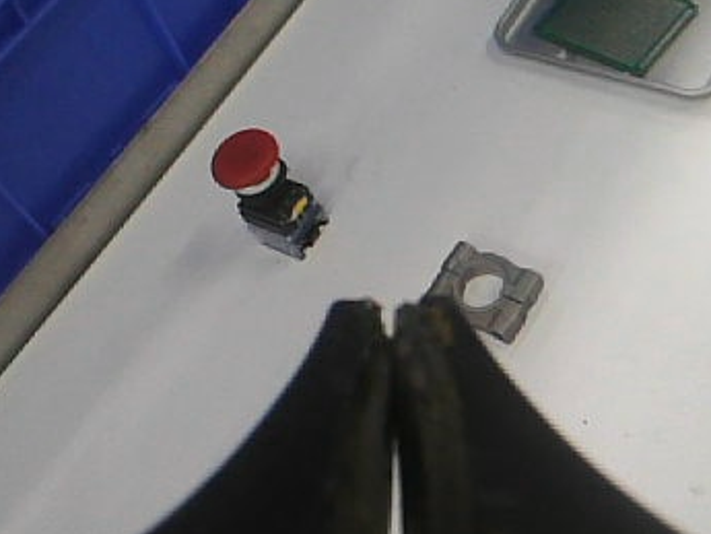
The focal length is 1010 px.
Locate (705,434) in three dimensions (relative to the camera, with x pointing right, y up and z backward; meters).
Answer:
(0.154, -0.073, -0.456)

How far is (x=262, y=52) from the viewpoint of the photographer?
68.5 cm

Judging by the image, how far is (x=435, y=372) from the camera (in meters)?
0.105

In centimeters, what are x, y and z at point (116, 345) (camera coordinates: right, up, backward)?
(-13.6, -4.4, -59.5)

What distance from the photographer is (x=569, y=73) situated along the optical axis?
586mm

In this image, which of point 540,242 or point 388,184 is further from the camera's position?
point 388,184

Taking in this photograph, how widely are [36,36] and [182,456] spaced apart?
23.4 centimetres

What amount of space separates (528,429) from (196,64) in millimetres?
583

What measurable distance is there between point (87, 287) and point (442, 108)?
240 mm

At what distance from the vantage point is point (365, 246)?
0.571 metres

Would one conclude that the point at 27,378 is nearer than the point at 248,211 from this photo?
No

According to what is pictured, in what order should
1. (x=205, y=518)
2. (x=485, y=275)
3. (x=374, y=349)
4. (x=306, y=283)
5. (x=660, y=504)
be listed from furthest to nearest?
1. (x=306, y=283)
2. (x=485, y=275)
3. (x=660, y=504)
4. (x=374, y=349)
5. (x=205, y=518)

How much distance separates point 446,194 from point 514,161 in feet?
0.141

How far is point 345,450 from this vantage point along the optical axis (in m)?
0.089

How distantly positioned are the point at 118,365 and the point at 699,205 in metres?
0.329

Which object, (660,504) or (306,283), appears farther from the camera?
(306,283)

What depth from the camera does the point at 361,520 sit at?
87 mm

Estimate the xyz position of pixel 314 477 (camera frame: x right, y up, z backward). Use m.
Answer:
(-0.003, -0.016, -0.083)

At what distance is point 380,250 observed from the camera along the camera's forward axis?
565mm

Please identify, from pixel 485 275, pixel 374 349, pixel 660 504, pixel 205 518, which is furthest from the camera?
pixel 485 275

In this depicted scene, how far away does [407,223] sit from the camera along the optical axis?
0.569 m

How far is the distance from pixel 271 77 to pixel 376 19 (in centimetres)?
8.1

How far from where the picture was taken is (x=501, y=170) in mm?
567
